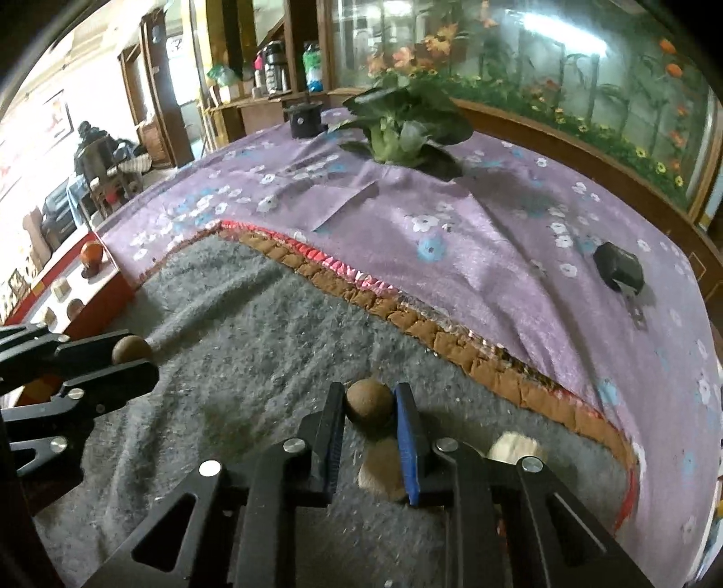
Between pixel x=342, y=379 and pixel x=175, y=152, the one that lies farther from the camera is pixel x=175, y=152.
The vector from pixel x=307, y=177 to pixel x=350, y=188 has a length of 6.2 cm.
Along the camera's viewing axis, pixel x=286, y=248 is 19.4 cm out.
